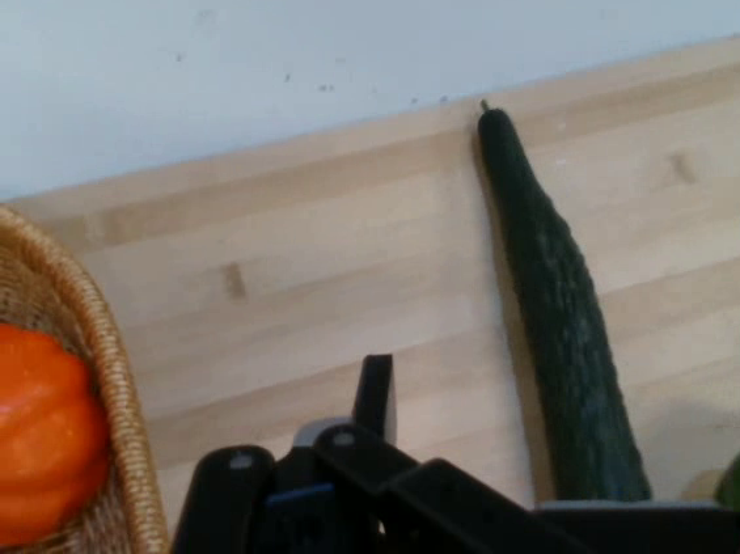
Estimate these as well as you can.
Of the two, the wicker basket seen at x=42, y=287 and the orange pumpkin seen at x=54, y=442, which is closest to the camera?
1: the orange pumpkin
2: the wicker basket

1

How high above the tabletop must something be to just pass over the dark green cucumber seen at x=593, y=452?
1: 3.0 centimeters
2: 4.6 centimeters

2

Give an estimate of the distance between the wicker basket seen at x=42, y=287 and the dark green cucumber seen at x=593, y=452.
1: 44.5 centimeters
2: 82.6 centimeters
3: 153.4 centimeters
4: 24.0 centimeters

4

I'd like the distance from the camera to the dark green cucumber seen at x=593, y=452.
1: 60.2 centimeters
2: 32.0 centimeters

2

